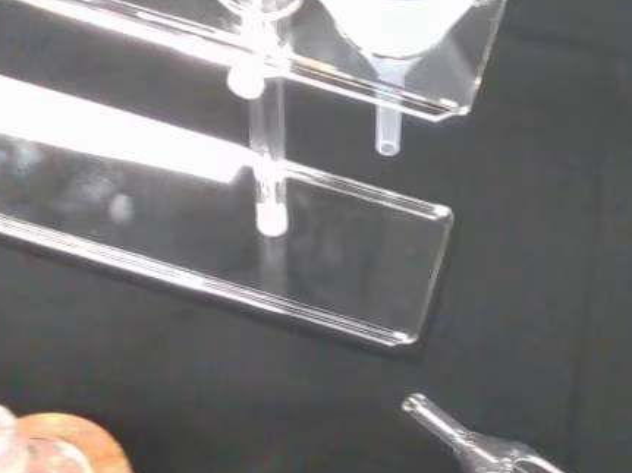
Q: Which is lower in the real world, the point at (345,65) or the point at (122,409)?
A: point at (122,409)
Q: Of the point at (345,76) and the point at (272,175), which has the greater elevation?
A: point at (345,76)
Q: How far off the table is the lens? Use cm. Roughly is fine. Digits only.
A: 45
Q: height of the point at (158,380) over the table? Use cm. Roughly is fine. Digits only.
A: 0
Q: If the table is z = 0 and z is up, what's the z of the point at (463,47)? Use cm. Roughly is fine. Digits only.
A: 19
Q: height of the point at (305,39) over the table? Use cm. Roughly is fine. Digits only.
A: 19
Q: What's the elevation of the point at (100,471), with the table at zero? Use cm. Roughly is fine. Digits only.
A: 3
